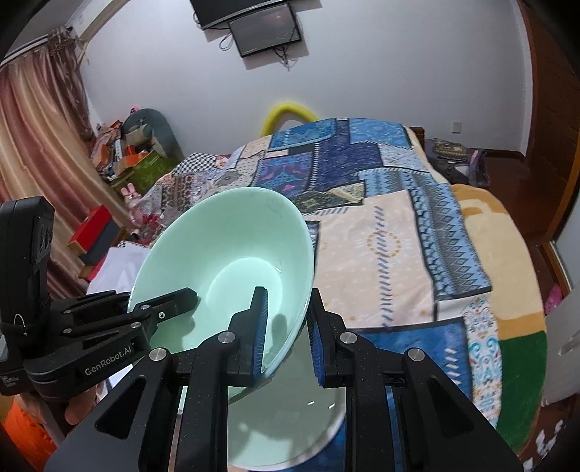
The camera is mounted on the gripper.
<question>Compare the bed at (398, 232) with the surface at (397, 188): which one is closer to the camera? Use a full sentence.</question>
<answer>For the bed at (398, 232) versus the surface at (397, 188), closer to the camera is the bed at (398, 232).</answer>
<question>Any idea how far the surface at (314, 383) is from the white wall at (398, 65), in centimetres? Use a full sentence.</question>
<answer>The surface at (314, 383) and the white wall at (398, 65) are 162.3cm apart.</answer>
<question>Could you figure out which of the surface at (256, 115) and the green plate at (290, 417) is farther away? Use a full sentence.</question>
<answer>Seen from the camera, of the surface at (256, 115) and the green plate at (290, 417) the further one is the surface at (256, 115).</answer>
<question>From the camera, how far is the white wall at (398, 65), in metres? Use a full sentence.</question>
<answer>The white wall at (398, 65) lies at roughly 0.947m from the camera.</answer>
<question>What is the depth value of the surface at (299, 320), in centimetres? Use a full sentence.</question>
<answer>The z-distance from the camera to the surface at (299, 320) is 9.2cm.</answer>
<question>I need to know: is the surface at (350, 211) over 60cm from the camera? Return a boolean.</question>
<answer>False</answer>
